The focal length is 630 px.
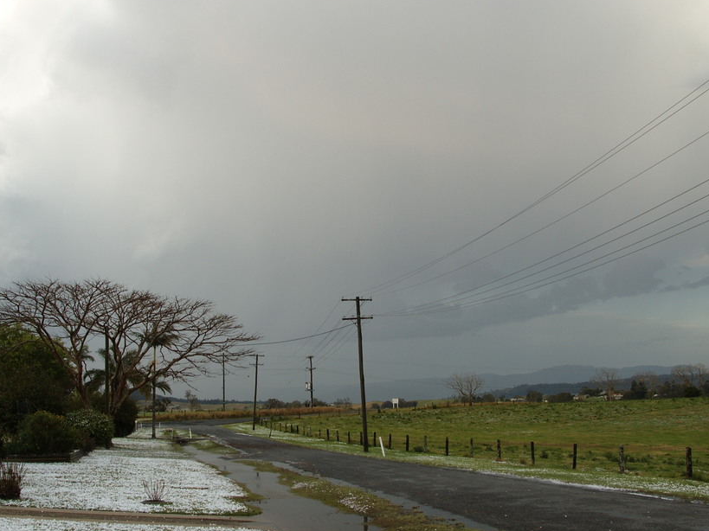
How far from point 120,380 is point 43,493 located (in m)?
26.2

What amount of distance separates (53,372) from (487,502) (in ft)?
143

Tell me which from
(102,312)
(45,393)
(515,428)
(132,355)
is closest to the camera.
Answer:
(45,393)

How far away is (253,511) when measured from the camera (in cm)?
1498

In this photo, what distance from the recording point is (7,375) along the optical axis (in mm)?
46012

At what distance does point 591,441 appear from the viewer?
50956 mm

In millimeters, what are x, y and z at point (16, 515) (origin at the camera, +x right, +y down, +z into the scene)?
(-6545, 4868, 11465)

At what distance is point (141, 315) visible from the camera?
128 ft

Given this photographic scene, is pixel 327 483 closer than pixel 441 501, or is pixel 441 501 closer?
pixel 441 501

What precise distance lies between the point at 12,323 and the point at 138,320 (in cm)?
742

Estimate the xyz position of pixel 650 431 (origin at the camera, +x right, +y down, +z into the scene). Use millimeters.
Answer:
(26986, 15397, 59165)

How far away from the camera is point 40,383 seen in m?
31.7

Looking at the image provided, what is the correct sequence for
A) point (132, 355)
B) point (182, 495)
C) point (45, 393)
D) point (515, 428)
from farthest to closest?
point (515, 428) > point (132, 355) > point (45, 393) > point (182, 495)

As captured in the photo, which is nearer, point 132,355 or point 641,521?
point 641,521

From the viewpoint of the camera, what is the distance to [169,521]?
41.8 ft

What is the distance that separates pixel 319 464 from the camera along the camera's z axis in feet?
97.0

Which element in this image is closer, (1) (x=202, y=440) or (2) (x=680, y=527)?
(2) (x=680, y=527)

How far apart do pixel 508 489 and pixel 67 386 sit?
142 ft

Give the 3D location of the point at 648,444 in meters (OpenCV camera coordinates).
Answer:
(21.41, 13.23, 47.16)

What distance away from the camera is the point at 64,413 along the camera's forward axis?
106 ft

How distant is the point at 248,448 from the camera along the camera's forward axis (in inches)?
1680

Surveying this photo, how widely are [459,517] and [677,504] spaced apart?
6061 millimetres

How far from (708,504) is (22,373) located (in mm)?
36148
